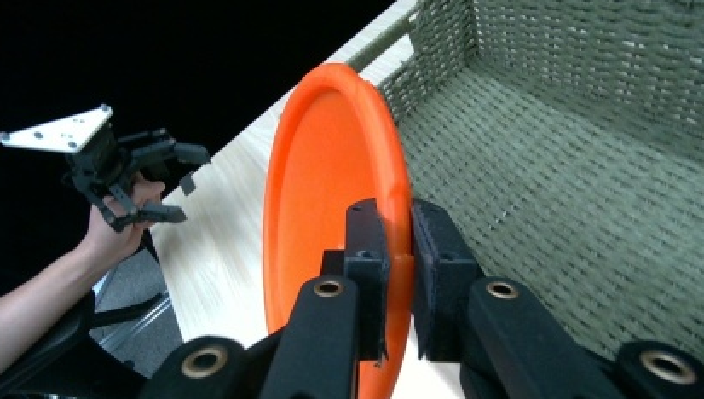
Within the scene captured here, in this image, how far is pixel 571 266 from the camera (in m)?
0.30

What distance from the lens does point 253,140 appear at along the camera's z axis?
23.28 inches

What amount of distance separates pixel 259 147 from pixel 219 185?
84 mm

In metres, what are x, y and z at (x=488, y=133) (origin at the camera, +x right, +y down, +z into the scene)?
(0.147, -0.071, 0.399)

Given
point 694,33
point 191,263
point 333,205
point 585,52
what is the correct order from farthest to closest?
point 191,263 > point 585,52 > point 694,33 > point 333,205

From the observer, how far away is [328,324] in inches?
2.27

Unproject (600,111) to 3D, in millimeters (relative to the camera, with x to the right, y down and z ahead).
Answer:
(242, -85, 356)

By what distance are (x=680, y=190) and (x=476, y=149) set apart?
6.79 inches

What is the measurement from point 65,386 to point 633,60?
0.75 metres

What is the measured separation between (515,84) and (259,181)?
351mm

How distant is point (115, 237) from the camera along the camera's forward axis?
17.64 inches

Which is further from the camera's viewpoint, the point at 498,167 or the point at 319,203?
the point at 498,167

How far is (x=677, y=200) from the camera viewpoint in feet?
0.95

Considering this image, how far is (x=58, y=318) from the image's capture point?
46.2cm

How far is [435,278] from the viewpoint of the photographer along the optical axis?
0.07 m

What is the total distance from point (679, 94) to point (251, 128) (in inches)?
21.03

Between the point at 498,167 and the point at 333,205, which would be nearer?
the point at 333,205

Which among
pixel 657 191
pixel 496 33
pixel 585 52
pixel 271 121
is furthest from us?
pixel 271 121

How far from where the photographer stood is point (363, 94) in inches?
4.51

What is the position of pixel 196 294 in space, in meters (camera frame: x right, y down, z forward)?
(-0.194, 0.118, 0.462)

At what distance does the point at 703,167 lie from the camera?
0.29 meters

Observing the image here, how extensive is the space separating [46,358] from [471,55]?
25.52 inches

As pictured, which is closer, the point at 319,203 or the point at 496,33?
the point at 319,203
